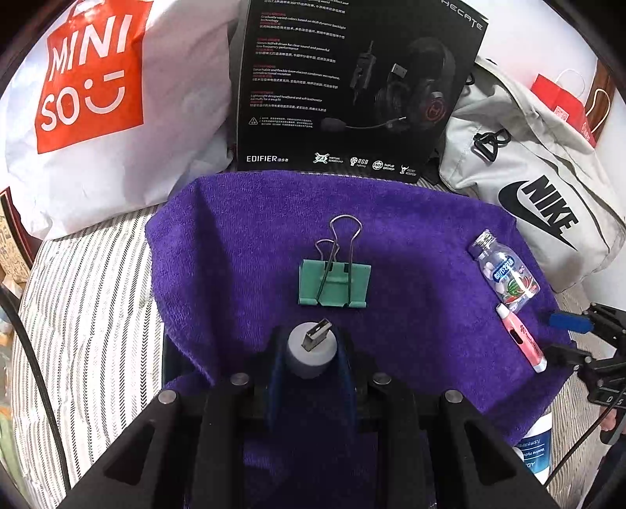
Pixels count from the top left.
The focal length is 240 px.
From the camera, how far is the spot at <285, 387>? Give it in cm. Approx. 11.2 cm
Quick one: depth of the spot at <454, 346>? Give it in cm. Approx. 14.0 cm
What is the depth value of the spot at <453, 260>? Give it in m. Approx. 0.186 m
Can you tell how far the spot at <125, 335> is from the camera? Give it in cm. Approx. 11.2 cm
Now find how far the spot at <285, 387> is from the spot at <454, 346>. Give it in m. Approx. 0.116 m
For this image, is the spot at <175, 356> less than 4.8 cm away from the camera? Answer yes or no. No
